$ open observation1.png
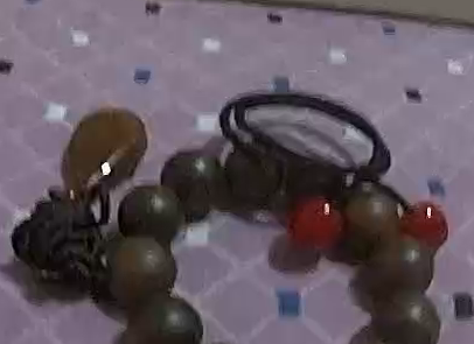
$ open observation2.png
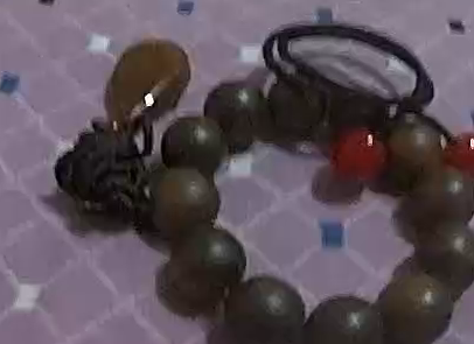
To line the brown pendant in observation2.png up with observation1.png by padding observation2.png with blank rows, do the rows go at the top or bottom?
Top
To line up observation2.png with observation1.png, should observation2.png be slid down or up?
Down
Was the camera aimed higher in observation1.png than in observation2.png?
Yes
